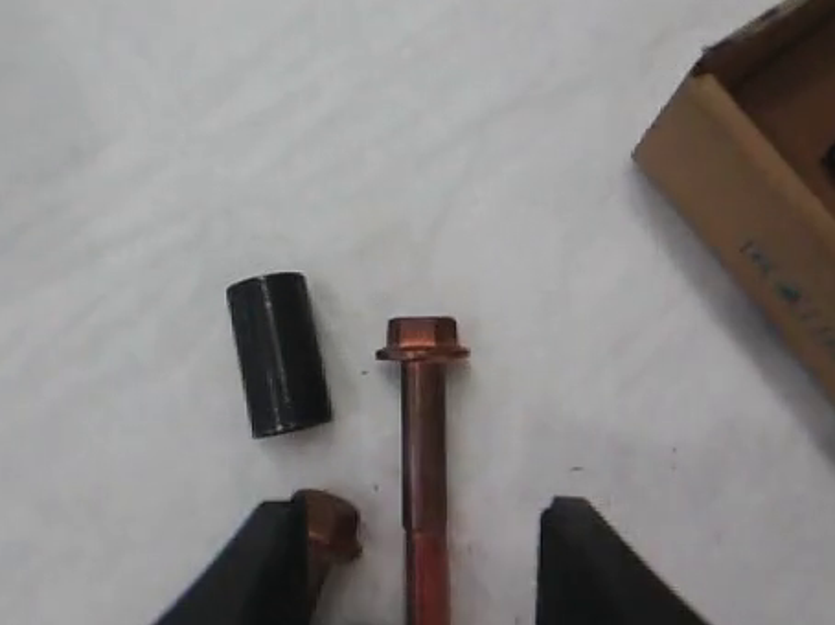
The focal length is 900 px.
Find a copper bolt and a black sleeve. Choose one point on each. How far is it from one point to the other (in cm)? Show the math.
Copper bolt: pixel (420, 482), depth ≈ 19.3 cm
Black sleeve: pixel (276, 353), depth ≈ 19.1 cm
Gap across the image ≈ 4.1 cm
Depth gap = 19.3 − 19.1 = 0.2 cm
Distance = √(gap across the image² + depth gap²) = √(4.1² + 0.2²) = 4.1 cm
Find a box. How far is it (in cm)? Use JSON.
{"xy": [799, 289], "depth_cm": 17.1}
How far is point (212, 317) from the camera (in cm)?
20.7
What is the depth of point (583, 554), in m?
0.095
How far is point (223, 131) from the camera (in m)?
0.212
